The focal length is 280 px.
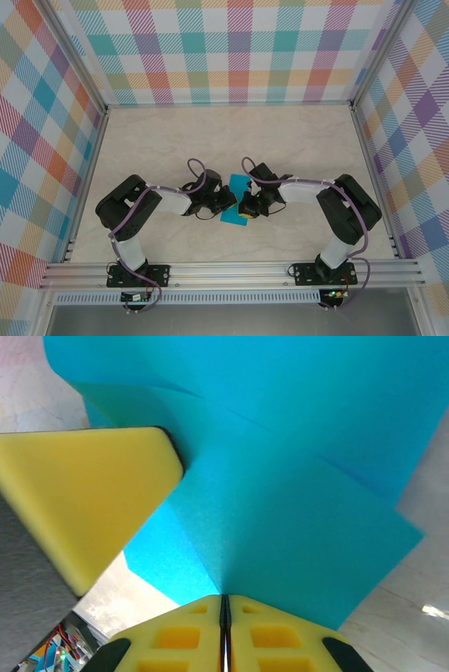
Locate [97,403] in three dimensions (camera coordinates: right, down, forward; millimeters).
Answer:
(-39, -32, 85)

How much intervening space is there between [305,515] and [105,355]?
0.066 metres

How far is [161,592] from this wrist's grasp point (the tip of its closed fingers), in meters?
0.057

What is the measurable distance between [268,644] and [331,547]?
3.2cm

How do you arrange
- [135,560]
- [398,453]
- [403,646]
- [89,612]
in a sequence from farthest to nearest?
[89,612], [135,560], [403,646], [398,453]

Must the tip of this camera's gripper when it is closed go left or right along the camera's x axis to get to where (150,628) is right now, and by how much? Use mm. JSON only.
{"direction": "left", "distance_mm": 19}

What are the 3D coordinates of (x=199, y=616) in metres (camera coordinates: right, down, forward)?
(-0.006, 0.030, 0.073)

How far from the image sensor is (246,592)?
8.5cm

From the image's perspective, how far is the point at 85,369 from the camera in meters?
0.078

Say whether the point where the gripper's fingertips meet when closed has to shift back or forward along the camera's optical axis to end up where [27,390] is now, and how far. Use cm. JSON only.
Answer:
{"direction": "forward", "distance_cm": 2.1}

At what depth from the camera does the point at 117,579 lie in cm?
16.8

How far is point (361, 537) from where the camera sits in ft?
0.183

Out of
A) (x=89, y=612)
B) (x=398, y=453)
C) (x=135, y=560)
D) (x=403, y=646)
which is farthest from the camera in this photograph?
(x=89, y=612)

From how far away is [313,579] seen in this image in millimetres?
67

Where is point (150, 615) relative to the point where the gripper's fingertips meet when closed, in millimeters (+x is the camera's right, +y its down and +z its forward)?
(-44, 32, 74)

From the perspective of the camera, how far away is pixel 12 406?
0.428 feet

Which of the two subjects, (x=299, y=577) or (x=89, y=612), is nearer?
(x=299, y=577)

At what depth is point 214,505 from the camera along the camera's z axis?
7.8 centimetres

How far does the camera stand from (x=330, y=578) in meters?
0.065

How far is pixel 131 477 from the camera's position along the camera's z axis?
0.064 m

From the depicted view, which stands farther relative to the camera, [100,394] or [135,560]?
[135,560]

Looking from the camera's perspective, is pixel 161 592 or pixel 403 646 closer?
pixel 403 646

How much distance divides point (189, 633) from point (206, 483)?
0.039 m

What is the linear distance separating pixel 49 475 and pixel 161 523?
0.167 feet

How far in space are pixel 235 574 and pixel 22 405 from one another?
121 millimetres

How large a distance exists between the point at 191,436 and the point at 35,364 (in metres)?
0.075

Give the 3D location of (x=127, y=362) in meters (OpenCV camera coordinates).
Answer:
(-0.024, -0.037, 0.071)
